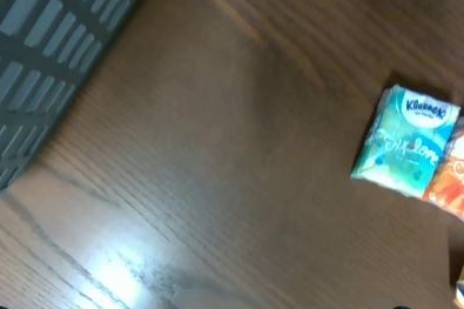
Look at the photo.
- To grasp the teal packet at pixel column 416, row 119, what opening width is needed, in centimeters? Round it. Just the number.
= 5
